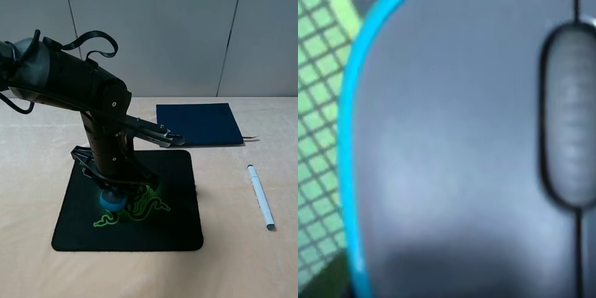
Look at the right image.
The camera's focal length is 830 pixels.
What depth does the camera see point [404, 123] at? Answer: about 9.5 cm
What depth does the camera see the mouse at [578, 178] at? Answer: about 9.0 cm
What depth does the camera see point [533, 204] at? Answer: about 9.1 cm
